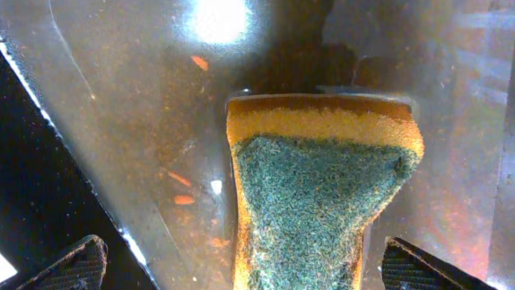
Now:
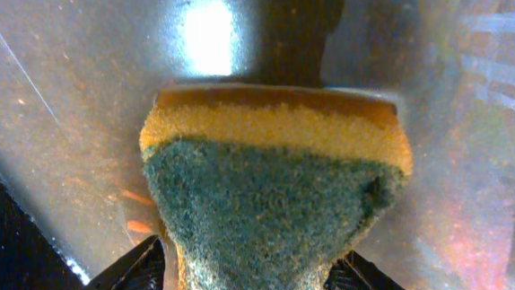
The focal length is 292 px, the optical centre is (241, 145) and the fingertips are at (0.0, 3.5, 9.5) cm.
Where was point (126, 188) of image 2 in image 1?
[173, 170]
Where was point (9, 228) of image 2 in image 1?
[78, 198]
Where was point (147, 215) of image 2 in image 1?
[189, 192]
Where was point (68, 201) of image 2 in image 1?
[124, 178]
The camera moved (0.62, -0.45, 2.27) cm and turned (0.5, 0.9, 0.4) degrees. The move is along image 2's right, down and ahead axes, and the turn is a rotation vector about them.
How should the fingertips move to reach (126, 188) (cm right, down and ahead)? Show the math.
Same point in image 1: (173, 170)
Lens distortion: small
With the camera's turn undone = (173, 170) rotated by (-0.5, -0.9, -0.4) degrees = (168, 173)
Parallax in x = 168 - 126 = 42 px
Pixels from centre = 168 - 241 = -73 px
Depth = (focal length · move right - pixels from centre · move ahead) / parallax = (292 · 0.62 - (-73) · 2.27) / 42 = (181.04 - (-165.71)) / 42 = 346.75 / 42 = 8.3 cm
Right of the camera = (x - centre x) · depth / focal length = (126 - 241) · 8.3 / 292 = -3.3 cm
Down from the camera = (y - centre y) · depth / focal length = (188 - 145) · 8.3 / 292 = 1.2 cm
From the fingertips = (right, down, depth) - fingertips = (-3.3, 1.2, 8.3) - (0.0, 3.5, 9.5) = (-3.3, -2.3, -1.2) cm
Between the fingers? no
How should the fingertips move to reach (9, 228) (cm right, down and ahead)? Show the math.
Same point in image 1: (78, 198)
Lens distortion: small
With the camera's turn undone = (78, 198) rotated by (-0.5, -0.9, -0.4) degrees = (72, 202)
Parallax in x = 72 - 9 = 63 px
Pixels from centre = 72 - 241 = -169 px
Depth = (focal length · move right - pixels from centre · move ahead) / parallax = (292 · 0.62 - (-169) · 2.27) / 63 = (181.04 - (-383.63)) / 63 = 564.67 / 63 = 9.0 cm
Right of the camera = (x - centre x) · depth / focal length = (9 - 241) · 9.0 / 292 = -7.2 cm
Down from the camera = (y - centre y) · depth / focal length = (228 - 145) · 9.0 / 292 = 2.6 cm
From the fingertips = (right, down, depth) - fingertips = (-7.2, 2.6, 9.0) - (0.0, 3.5, 9.5) = (-7.2, -0.9, -0.5) cm
Between the fingers? no
